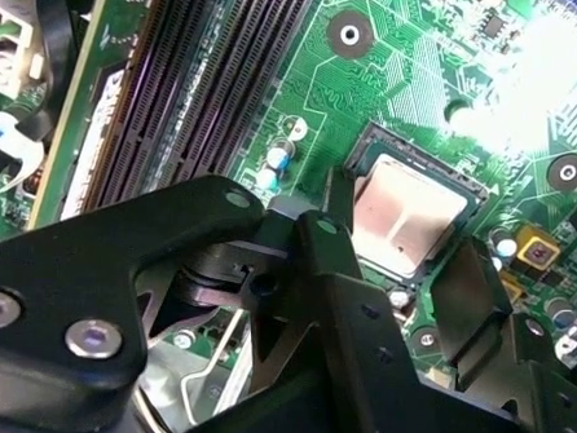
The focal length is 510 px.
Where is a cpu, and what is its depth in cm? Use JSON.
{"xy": [404, 213], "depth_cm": 15.2}
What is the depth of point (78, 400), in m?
0.061
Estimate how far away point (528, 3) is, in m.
0.127
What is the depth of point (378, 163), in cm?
14.4
